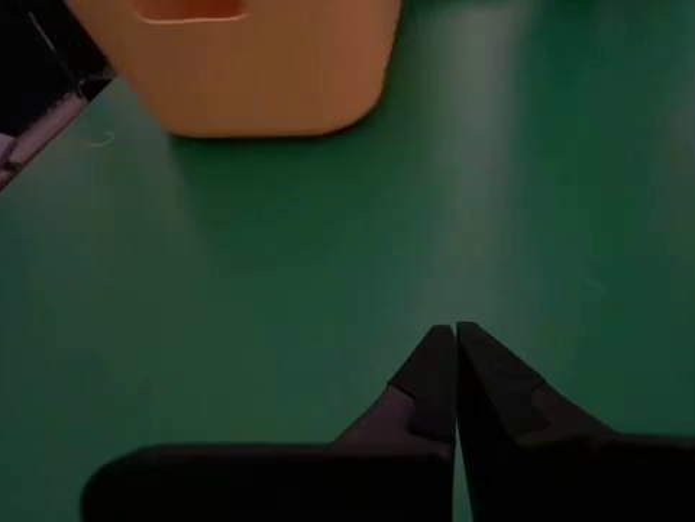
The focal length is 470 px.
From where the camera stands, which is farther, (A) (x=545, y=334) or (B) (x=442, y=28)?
(B) (x=442, y=28)

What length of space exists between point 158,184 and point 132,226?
0.118ft

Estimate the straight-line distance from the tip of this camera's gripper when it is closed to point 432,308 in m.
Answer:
0.10

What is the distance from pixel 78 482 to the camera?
18.2 centimetres

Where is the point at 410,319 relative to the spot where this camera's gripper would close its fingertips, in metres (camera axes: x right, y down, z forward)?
(0.005, 0.006, 0.093)

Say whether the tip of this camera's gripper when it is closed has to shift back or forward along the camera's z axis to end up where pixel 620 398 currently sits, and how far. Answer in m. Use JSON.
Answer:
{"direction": "forward", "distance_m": 0.053}

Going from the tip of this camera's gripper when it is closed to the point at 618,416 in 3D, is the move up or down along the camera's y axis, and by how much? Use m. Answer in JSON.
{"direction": "down", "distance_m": 0.036}

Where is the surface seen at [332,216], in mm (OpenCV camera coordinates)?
(-7, -23, 253)

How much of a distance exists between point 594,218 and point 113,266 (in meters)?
0.24

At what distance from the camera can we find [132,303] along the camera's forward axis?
23.8 cm

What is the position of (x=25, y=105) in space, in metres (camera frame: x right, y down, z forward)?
(-1.470, -0.715, 2.312)

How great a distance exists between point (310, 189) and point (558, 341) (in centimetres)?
15.7

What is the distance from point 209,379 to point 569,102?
0.854ft

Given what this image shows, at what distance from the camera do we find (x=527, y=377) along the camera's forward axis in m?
0.07

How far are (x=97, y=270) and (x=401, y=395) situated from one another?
0.766 ft

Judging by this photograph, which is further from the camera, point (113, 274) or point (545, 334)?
point (113, 274)

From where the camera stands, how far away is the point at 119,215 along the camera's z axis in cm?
28.7

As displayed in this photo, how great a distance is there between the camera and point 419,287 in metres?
0.21

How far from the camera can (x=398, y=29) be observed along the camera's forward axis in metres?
0.39

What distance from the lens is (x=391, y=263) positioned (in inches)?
8.80

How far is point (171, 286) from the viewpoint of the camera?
0.24 m

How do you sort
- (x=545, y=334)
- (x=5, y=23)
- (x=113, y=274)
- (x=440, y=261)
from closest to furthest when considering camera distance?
(x=545, y=334)
(x=440, y=261)
(x=113, y=274)
(x=5, y=23)

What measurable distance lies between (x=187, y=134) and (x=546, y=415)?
0.29 meters

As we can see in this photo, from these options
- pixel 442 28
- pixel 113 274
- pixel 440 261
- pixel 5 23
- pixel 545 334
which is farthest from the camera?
pixel 5 23

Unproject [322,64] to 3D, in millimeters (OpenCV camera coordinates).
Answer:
(-13, -107, 258)

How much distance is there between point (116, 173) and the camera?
31.7cm
